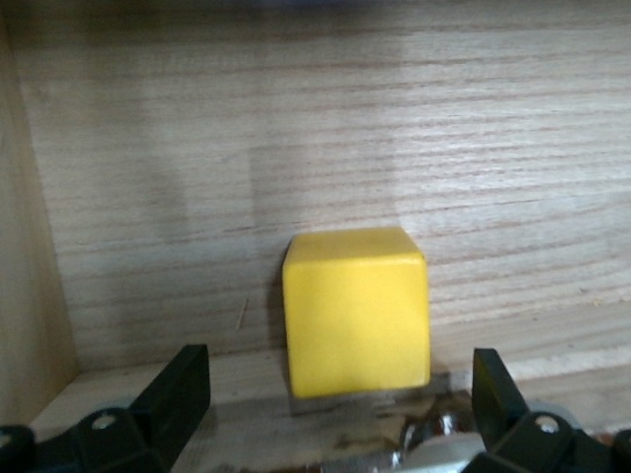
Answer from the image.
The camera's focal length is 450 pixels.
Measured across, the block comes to 1.9 in.
